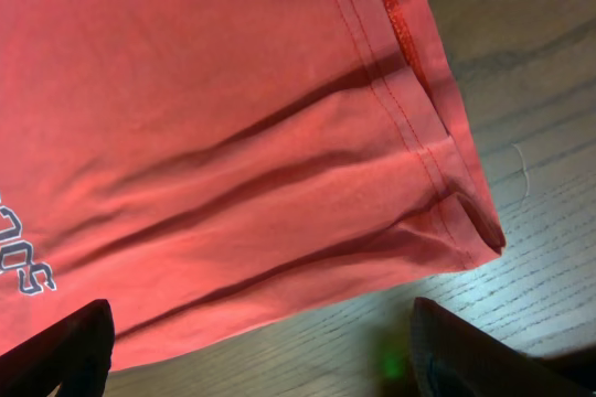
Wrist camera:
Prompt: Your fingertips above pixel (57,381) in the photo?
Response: Yes

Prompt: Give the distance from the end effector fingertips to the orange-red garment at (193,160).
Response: About 159 millimeters

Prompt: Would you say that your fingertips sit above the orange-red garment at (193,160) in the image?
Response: No

